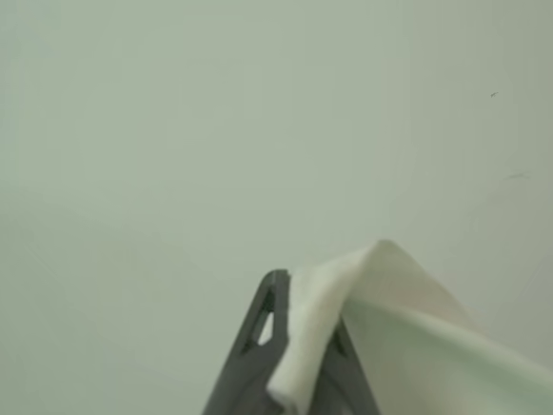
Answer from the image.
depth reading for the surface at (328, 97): 55.6 centimetres
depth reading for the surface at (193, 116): 61.8 centimetres
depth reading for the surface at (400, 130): 53.1 centimetres
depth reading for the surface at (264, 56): 59.2 centimetres
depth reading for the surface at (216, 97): 61.0 centimetres
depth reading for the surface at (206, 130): 61.1 centimetres
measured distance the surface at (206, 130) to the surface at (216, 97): 4.5 centimetres
